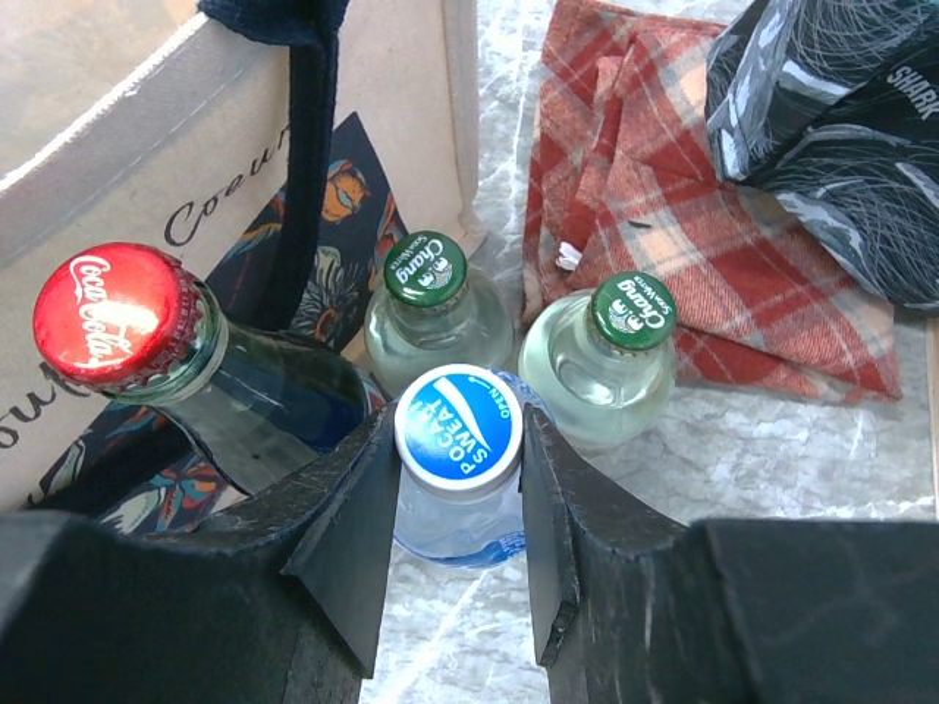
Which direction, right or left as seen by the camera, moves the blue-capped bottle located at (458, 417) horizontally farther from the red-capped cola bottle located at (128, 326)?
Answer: Right.
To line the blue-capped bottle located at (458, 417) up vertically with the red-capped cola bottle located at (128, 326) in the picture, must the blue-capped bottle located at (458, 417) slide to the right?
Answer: No.
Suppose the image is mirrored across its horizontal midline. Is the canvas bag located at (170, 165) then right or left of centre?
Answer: Left.
